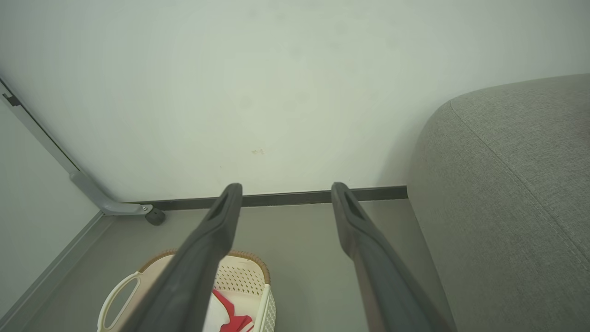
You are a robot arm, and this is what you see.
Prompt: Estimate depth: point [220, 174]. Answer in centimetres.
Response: The depth is 67.6 cm.

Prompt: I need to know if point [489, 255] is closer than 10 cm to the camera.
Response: no

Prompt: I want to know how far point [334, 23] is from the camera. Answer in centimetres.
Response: The depth is 40.1 cm.

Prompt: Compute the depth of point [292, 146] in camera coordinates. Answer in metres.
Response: About 0.581 m.

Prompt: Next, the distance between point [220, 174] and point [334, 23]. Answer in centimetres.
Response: Around 48.0 cm, point to point.

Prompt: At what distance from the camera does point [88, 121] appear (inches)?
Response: Maybe 23.9 in.

